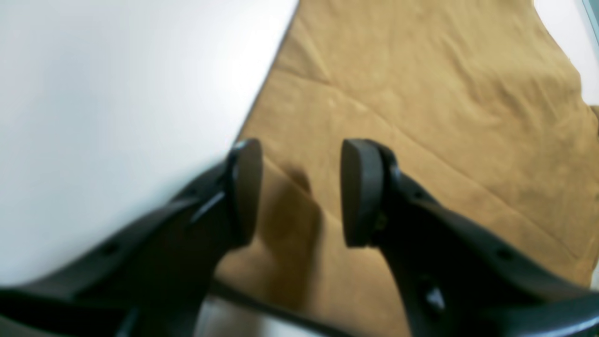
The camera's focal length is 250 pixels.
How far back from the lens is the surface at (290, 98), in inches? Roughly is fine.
approximately 5 in
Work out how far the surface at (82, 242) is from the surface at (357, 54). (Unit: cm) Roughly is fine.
approximately 17 cm
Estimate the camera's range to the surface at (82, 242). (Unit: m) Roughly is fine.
approximately 0.10 m
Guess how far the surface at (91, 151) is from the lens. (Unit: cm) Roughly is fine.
approximately 10 cm
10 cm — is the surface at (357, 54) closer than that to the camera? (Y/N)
N
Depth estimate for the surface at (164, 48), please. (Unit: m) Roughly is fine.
approximately 0.11 m
